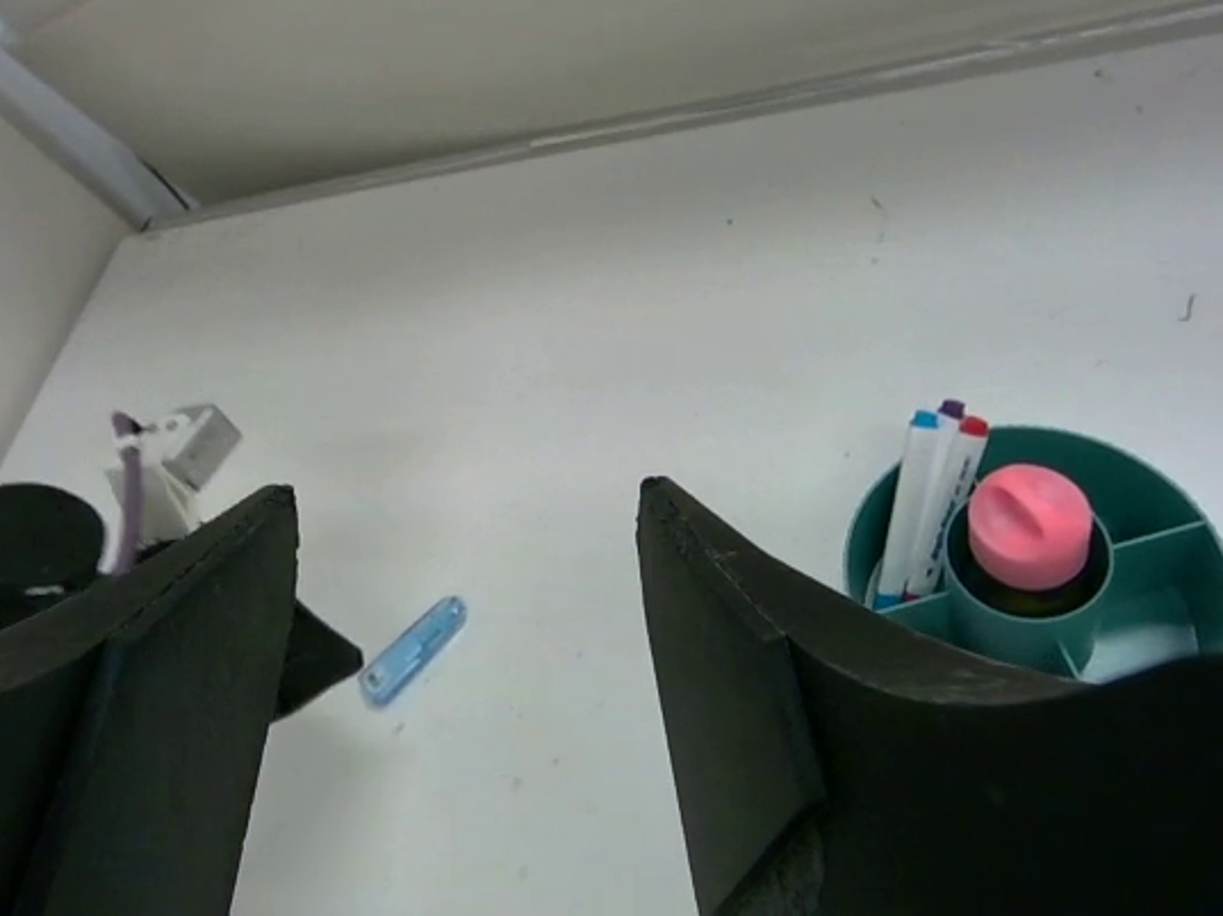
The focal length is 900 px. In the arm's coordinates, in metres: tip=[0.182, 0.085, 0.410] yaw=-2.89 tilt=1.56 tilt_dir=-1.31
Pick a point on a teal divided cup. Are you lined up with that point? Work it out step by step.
Teal divided cup: pixel (1148, 609)
Where the gripper would land if it went straight down: (818, 892)
Error right in the image: about 0.178 m
Error up in the image: about 0.101 m
Image right, in the arm's axes = (cos(yaw), sin(yaw)) = (cos(-2.89), sin(-2.89)) = (-0.969, -0.249)
Image up, in the arm's axes = (-sin(yaw), cos(yaw)) = (0.249, -0.969)
Move = error right * image right + error up * image up = 0.178 * (-0.969, -0.249) + 0.101 * (0.249, -0.969) = (-0.147, -0.142) m
New position = tip + move = (0.182, 0.085) + (-0.147, -0.142) = (0.035, -0.057) m
Distance to move = sqrt((-0.147)^2 + (-0.142)^2) = 0.204 m
Lined up (within 0.02 m)? 0.204 >= 0.02, so no
